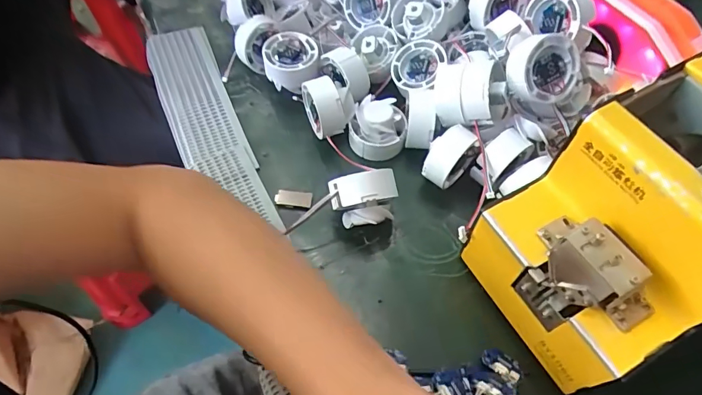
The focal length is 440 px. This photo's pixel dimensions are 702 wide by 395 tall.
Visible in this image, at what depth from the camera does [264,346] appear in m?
0.230

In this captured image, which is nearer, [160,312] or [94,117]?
[94,117]

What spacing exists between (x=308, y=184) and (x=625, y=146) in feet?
0.791

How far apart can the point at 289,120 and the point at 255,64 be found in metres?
0.073

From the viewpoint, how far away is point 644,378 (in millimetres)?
305

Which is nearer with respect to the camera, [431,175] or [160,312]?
[431,175]

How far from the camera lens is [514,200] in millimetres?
302

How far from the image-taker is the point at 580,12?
0.357 m

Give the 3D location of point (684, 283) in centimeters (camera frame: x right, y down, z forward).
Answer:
(18.5, 4.7, 24.3)

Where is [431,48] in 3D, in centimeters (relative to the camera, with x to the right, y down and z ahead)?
(7.7, -14.2, 41.9)

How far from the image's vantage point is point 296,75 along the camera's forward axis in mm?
415

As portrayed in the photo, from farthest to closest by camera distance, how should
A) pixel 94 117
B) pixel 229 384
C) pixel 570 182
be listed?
1. pixel 94 117
2. pixel 229 384
3. pixel 570 182

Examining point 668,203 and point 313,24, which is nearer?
point 668,203

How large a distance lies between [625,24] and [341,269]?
1.126ft

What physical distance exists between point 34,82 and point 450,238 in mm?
551

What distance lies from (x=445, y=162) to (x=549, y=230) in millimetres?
106

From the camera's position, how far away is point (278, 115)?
430 millimetres

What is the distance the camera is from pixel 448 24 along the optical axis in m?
0.452

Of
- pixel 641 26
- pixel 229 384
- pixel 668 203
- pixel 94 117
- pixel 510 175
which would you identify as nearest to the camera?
pixel 668 203

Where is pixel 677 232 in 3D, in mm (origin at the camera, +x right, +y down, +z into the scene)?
(174, 19, 235)

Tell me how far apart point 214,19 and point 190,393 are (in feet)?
1.314

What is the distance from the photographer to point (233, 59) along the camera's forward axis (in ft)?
1.475

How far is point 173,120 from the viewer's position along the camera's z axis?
17.05 inches
